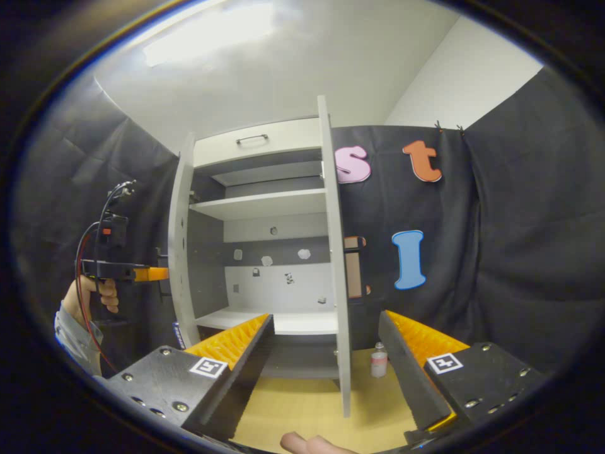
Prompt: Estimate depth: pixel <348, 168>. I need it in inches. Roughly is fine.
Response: 24 inches.

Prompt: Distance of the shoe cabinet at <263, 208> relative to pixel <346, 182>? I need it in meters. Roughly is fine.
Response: About 0.27 meters.

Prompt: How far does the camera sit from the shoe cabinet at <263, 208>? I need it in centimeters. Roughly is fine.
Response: 52 centimeters from the camera.

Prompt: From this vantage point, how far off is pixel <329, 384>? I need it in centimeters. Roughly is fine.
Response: 39 centimeters, roughly.

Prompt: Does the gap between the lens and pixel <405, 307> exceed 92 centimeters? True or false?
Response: False

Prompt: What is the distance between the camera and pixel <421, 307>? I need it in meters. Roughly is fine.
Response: Maybe 0.49 meters.

